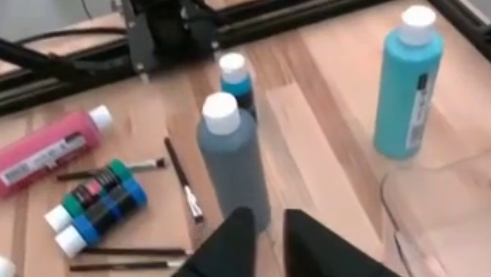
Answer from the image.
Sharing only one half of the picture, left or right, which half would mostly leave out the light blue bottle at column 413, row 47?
left

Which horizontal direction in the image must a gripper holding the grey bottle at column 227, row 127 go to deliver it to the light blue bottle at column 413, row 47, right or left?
right

